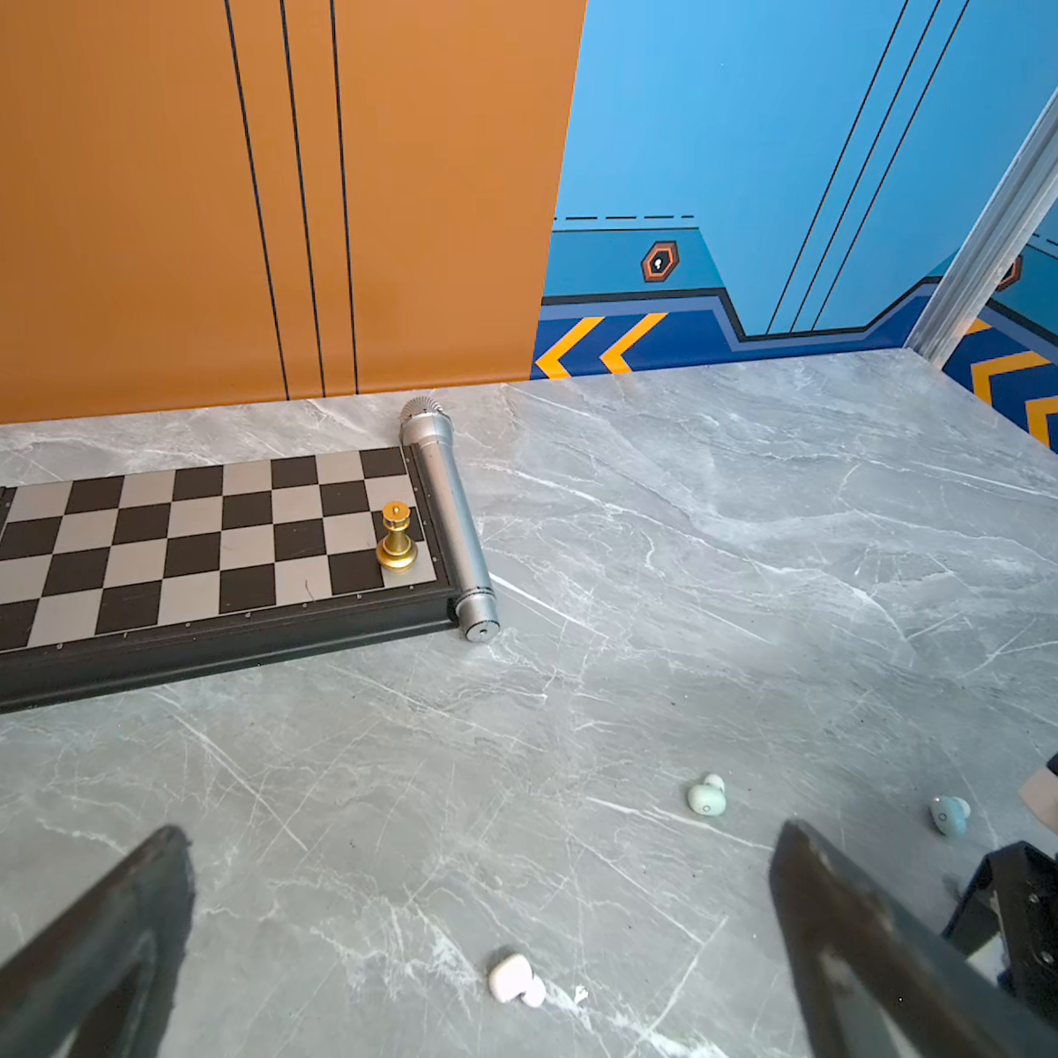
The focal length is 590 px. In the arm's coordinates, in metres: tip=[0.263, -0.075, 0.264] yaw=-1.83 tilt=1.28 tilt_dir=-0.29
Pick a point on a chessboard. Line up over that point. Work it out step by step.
Chessboard: pixel (166, 575)
Going straight down, the gripper lands: below the picture
Error right in the picture ≈ -0.188 m
Error up in the picture ≈ 0.232 m
Picture right, in the arm's axes = (cos(yaw), sin(yaw)) = (cos(-1.83), sin(-1.83)) = (-0.256, -0.967)
Picture up, in the arm's axes = (-sin(yaw), cos(yaw)) = (0.967, -0.256)
Move = error right × picture right + error up × picture up = -0.188 × (-0.256, -0.967) + 0.232 × (0.967, -0.256) = (0.272, 0.122) m
Goal = tip + move = (0.263, -0.075) + (0.272, 0.122) = (0.535, 0.047) m
Length of the move = √(0.272² + 0.122²) = 0.298 m
Lined up to begin with (within 0.02 m)? 0.298 ≥ 0.02, so no
